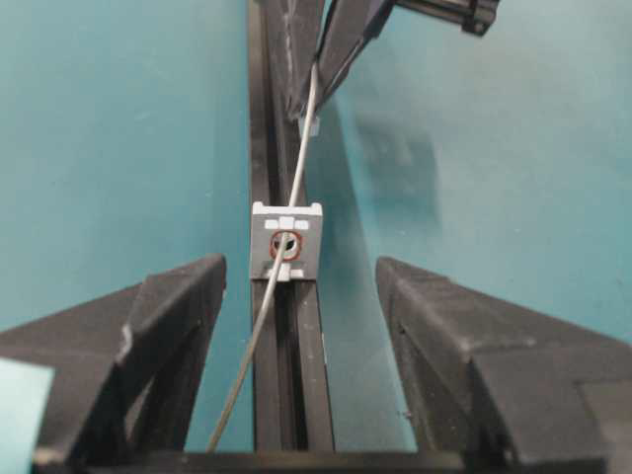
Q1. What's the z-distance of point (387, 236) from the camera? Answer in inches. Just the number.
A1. 10.3

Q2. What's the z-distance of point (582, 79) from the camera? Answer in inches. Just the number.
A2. 14.3

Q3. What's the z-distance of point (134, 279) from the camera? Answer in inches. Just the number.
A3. 9.1

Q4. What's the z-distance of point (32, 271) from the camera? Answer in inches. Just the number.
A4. 9.1

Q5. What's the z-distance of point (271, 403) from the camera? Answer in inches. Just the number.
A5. 6.3

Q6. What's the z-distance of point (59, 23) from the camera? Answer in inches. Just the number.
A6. 14.0

